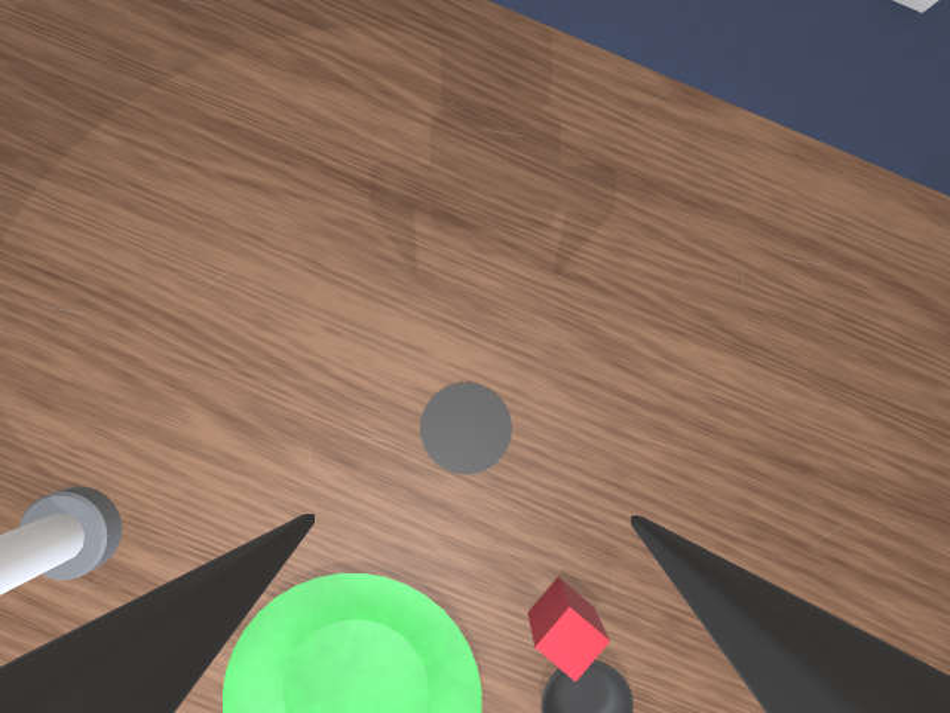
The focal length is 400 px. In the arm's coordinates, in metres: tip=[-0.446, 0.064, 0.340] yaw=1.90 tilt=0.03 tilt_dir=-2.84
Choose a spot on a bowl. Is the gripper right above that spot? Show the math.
Bowl: pixel (588, 691)
Going straight down, the gripper lands at: (473, 405)
Offset right in the picture: about 0.122 m
Offset up in the picture: about -0.301 m
Picture right, in the arm's axes = (cos(yaw), sin(yaw)) = (cos(1.90), sin(1.90)) = (-0.323, 0.946)
Picture up, in the arm's axes = (-sin(yaw), cos(yaw)) = (-0.946, -0.323)
Move = offset right * picture right + offset up * picture up = 0.122 * (-0.323, 0.946) + (-0.301) * (-0.946, -0.323) = (0.245, 0.213) m
Target = tip + move = (-0.446, 0.064) + (0.245, 0.213) = (-0.201, 0.277) m
Length of the move = sqrt(0.245^2 + 0.213^2) = 0.325 m
Lined up (within 0.02 m)? 0.325 >= 0.02, so no
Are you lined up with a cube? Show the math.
Cube: pixel (567, 629)
Going straight down, the gripper lands at: (473, 405)
Offset right in the picture: about 0.088 m
Offset up in the picture: about -0.202 m
Picture right, in the arm's axes = (cos(yaw), sin(yaw)) = (cos(1.90), sin(1.90)) = (-0.323, 0.946)
Picture up, in the arm's axes = (-sin(yaw), cos(yaw)) = (-0.946, -0.323)
Move = offset right * picture right + offset up * picture up = 0.088 * (-0.323, 0.946) + (-0.202) * (-0.946, -0.323) = (0.163, 0.148) m
Target = tip + move = (-0.446, 0.064) + (0.163, 0.148) = (-0.283, 0.212) m
Length of the move = sqrt(0.163^2 + 0.148^2) = 0.220 m
Lined up (within 0.02 m)? 0.220 >= 0.02, so no
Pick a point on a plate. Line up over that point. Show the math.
Plate: pixel (352, 652)
Going straight down, the gripper lands at: (473, 405)
Offset right in the picture: about -0.127 m
Offset up in the picture: about -0.260 m
Picture right, in the arm's axes = (cos(yaw), sin(yaw)) = (cos(1.90), sin(1.90)) = (-0.323, 0.946)
Picture up, in the arm's axes = (-sin(yaw), cos(yaw)) = (-0.946, -0.323)
Move = offset right * picture right + offset up * picture up = -0.127 * (-0.323, 0.946) + (-0.260) * (-0.946, -0.323) = (0.287, -0.036) m
Target = tip + move = (-0.446, 0.064) + (0.287, -0.036) = (-0.159, 0.028) m
Length of the move = sqrt(0.287^2 + (-0.036)^2) = 0.289 m
Lined up before moving (within 0.02 m)? 0.289 >= 0.02, so no
